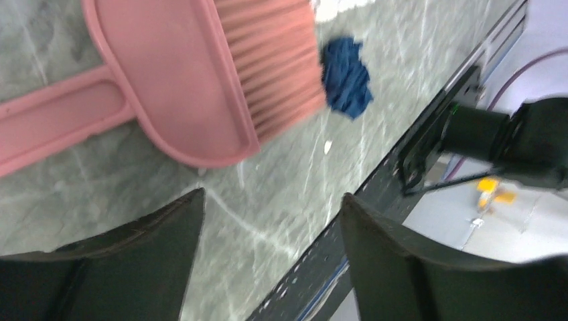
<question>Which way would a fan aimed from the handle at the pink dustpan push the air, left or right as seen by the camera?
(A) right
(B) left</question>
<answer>(A)</answer>
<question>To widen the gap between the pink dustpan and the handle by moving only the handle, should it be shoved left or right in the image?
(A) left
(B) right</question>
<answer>(A)</answer>
